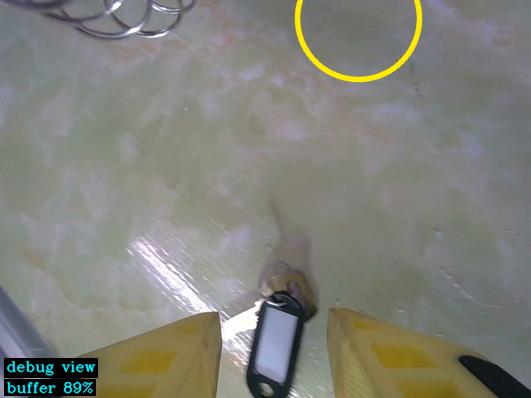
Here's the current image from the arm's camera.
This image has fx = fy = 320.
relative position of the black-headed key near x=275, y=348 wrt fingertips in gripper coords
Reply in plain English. Should be 0.2 centimetres right, 4.8 centimetres down and 3.3 centimetres forward.
